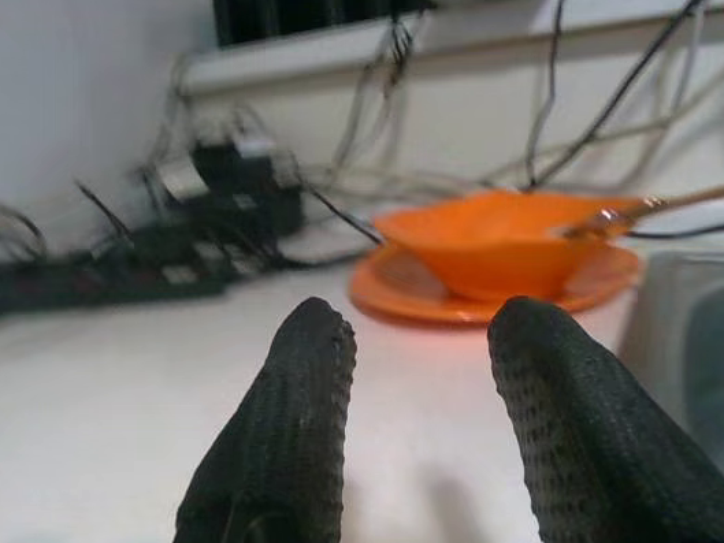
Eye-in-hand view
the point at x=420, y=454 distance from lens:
23 centimeters.
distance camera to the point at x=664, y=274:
43 centimeters.
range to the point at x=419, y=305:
38 centimeters.
